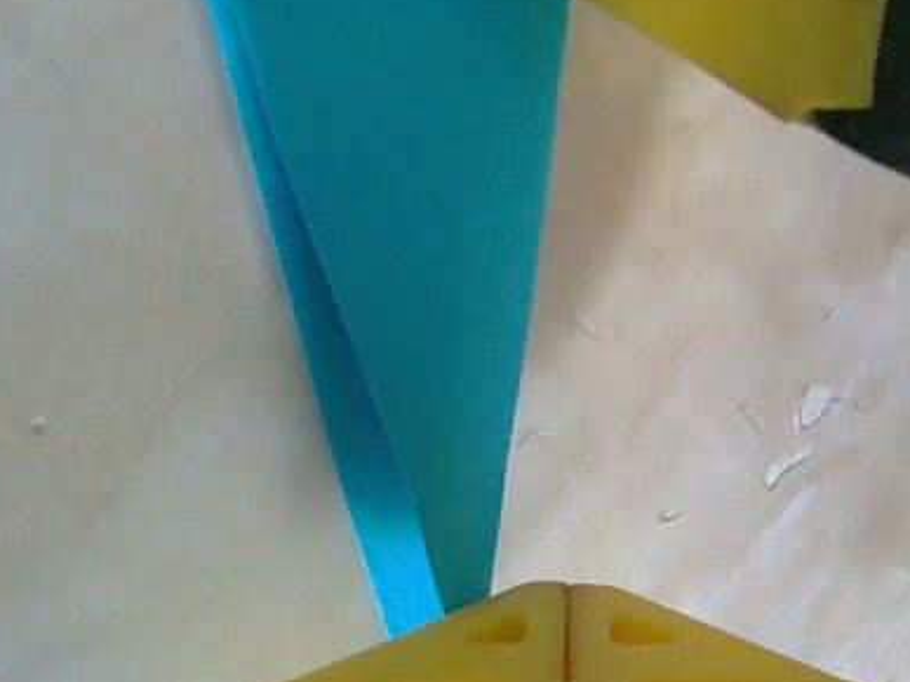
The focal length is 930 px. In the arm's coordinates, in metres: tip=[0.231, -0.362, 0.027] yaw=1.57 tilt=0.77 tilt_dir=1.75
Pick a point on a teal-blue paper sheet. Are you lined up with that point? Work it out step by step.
Teal-blue paper sheet: at (391, 48)
Going straight down, the gripper lands at: (494, 577)
Offset right in the picture: about -0.012 m
Offset up in the picture: about 0.057 m
Picture right, in the arm's axes = (cos(yaw), sin(yaw)) = (cos(1.57), sin(1.57)) = (0.001, 1.000)
Picture up, in the arm's axes = (-sin(yaw), cos(yaw)) = (-1.000, 0.001)
Move = offset right * picture right + offset up * picture up = -0.012 * (0.001, 1.000) + 0.057 * (-1.000, 0.001) = (-0.057, -0.012) m
Target = tip + move = (0.231, -0.362) + (-0.057, -0.012) = (0.174, -0.374) m
Length of the move = sqrt((-0.057)^2 + (-0.012)^2) = 0.058 m
Lined up (within 0.02 m)? 0.058 >= 0.02, so no
